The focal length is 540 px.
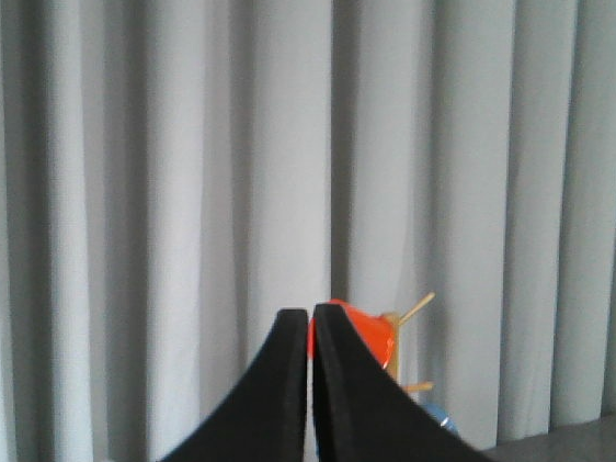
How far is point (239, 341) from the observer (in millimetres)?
705

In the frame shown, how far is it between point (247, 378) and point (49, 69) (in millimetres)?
569

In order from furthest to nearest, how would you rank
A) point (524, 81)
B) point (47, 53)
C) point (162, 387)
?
point (524, 81) → point (162, 387) → point (47, 53)

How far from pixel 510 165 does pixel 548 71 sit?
144mm

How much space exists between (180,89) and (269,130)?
0.382 ft

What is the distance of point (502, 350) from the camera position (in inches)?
35.67

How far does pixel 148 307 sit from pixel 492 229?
0.498 metres

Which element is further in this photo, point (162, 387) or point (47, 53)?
point (162, 387)

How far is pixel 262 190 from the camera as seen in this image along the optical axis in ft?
2.181

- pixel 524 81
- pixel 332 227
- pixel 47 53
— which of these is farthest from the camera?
pixel 524 81

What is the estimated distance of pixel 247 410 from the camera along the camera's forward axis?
76 millimetres

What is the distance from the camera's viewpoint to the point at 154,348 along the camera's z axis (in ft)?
2.130

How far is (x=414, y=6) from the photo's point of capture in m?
0.674

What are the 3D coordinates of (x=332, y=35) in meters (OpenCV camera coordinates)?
(0.031, -0.243, 0.659)

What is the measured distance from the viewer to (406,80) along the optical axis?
2.276 feet

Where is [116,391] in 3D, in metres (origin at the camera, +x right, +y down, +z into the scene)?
(-0.226, 0.188, 0.657)

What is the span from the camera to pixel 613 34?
2.570 feet

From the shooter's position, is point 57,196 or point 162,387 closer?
point 57,196

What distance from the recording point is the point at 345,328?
0.102 meters

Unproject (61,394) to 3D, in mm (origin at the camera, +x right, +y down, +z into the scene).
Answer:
(-265, 176, 603)

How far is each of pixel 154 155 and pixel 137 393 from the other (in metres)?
0.292

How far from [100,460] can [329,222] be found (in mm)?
382

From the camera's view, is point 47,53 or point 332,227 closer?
point 47,53
